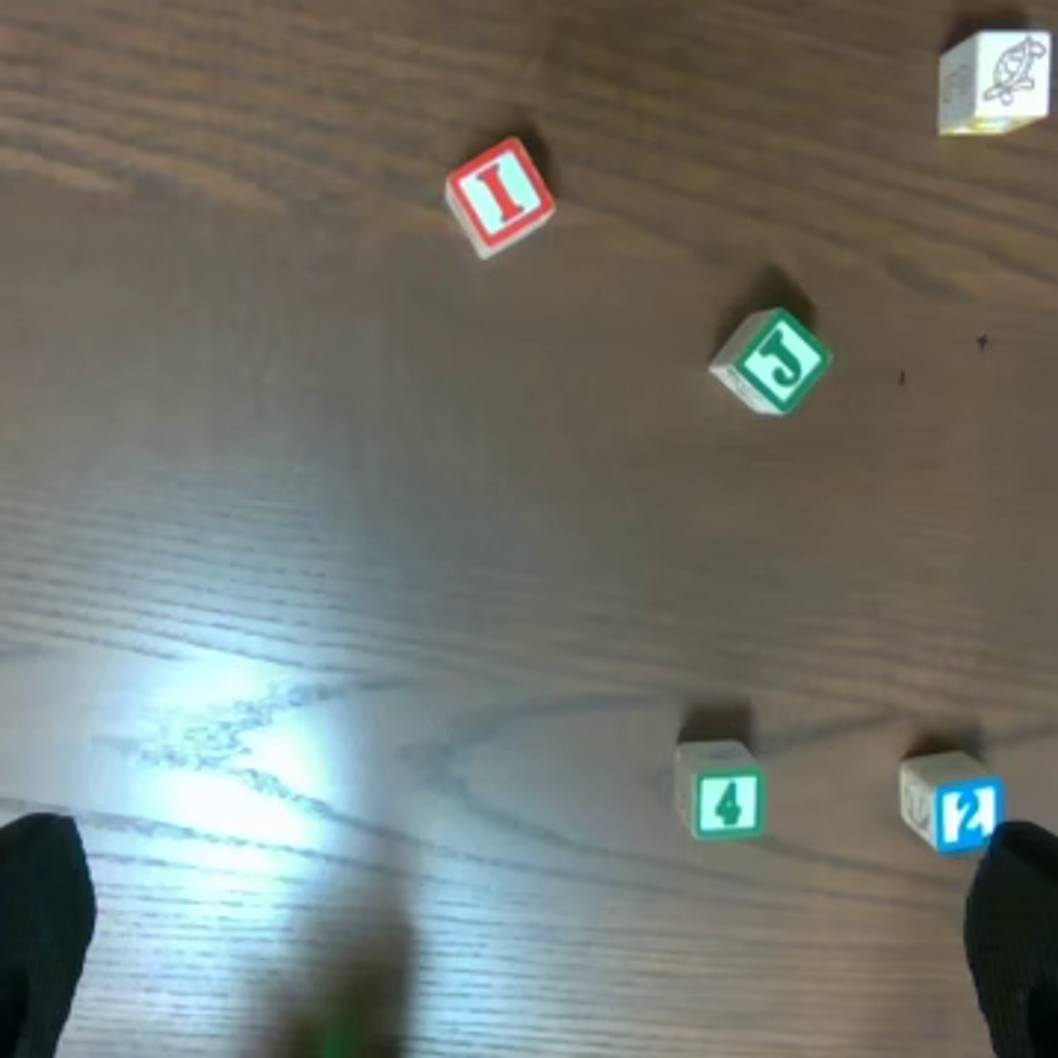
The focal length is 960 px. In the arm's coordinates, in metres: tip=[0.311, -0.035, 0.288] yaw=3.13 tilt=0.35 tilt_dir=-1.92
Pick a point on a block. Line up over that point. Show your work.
Block: pixel (997, 69)
Spot straight below the gripper: (428, 519)
Offset right in the image ~ 0.210 m
Offset up in the image ~ 0.174 m
Image right, in the arm's axes = (cos(yaw), sin(yaw)) = (cos(3.13), sin(3.13)) = (-1.000, 0.012)
Image up, in the arm's axes = (-sin(yaw), cos(yaw)) = (-0.012, -1.000)
Move = offset right * image right + offset up * image up = 0.210 * (-1.000, 0.012) + 0.174 * (-0.012, -1.000) = (-0.212, -0.171) m
Target = tip + move = (0.311, -0.035) + (-0.212, -0.171) = (0.099, -0.206) m
Length of the move = sqrt((-0.212)**2 + (-0.171)**2) = 0.272 m
Lined up to begin with (within 0.02 m)? 0.272 >= 0.02, so no
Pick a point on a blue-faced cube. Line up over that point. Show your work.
Blue-faced cube: pixel (950, 790)
Spot straight below the gripper: (428, 519)
Offset right in the image ~ 0.215 m
Offset up in the image ~ -0.111 m
Image right, in the arm's axes = (cos(yaw), sin(yaw)) = (cos(3.13), sin(3.13)) = (-1.000, 0.012)
Image up, in the arm's axes = (-sin(yaw), cos(yaw)) = (-0.012, -1.000)
Move = offset right * image right + offset up * image up = 0.215 * (-1.000, 0.012) + (-0.111) * (-0.012, -1.000) = (-0.214, 0.114) m
Target = tip + move = (0.311, -0.035) + (-0.214, 0.114) = (0.097, 0.079) m
Length of the move = sqrt((-0.214)**2 + 0.114**2) = 0.242 m
Lined up to begin with (within 0.02 m)? 0.242 >= 0.02, so no
